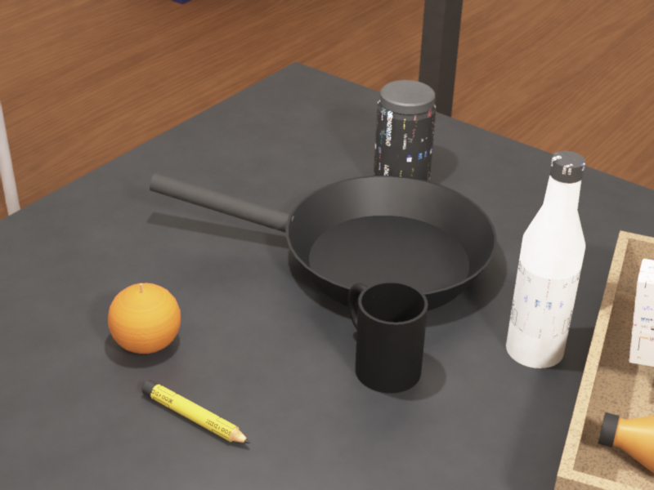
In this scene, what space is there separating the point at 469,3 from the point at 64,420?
279.5 cm

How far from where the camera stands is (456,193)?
125.8cm

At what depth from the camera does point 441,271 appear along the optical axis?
1.198 m

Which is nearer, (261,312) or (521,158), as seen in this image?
(261,312)

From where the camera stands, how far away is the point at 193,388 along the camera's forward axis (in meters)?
1.039

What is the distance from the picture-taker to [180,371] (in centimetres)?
105.9

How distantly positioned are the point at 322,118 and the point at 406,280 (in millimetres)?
395

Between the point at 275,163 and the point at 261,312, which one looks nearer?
the point at 261,312

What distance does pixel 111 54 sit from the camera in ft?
10.307

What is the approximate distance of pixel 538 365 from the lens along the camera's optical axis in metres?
1.071

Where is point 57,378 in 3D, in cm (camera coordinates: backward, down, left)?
(-104.6, 13.4, 26.9)

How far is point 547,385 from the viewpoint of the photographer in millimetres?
1052

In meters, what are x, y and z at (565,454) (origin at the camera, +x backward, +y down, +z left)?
(-0.875, 0.175, -0.199)

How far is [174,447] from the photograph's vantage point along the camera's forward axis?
3.196 feet

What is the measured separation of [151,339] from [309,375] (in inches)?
6.39

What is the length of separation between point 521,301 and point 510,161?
16.08 inches

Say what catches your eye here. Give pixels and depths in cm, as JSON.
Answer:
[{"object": "pan", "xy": [371, 233], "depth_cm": 125.8}, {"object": "marker", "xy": [193, 412], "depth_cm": 99.3}]

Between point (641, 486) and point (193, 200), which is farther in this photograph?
point (193, 200)
